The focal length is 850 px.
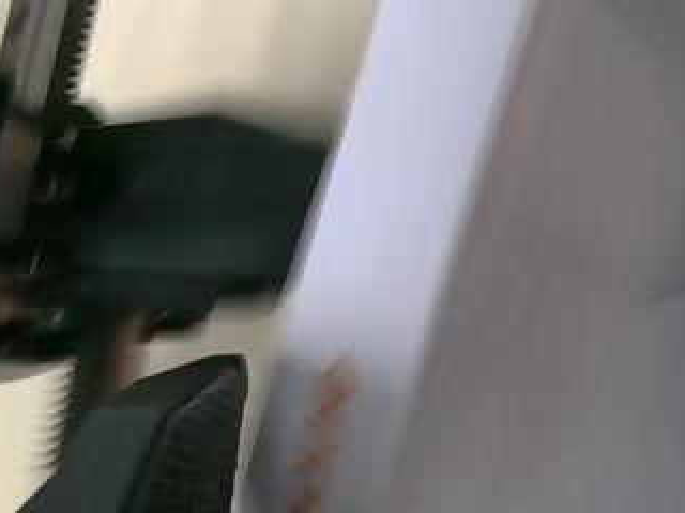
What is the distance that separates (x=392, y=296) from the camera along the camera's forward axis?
0.280 ft

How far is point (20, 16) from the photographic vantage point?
0.165 meters

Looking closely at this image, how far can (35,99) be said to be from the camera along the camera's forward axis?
0.512 feet

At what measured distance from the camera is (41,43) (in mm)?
162

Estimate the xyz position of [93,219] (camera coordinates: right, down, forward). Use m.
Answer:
(-0.044, -0.006, 0.154)

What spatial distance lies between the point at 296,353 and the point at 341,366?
11mm

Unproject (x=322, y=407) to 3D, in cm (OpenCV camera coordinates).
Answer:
(-0.2, 1.6, 9.2)

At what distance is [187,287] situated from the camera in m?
0.145

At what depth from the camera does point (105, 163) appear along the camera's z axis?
0.155 m

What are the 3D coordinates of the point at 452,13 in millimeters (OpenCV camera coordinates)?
(12, -26, 91)

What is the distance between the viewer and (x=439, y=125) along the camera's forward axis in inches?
3.46

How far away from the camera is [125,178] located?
0.152 m

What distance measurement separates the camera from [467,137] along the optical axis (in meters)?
0.085
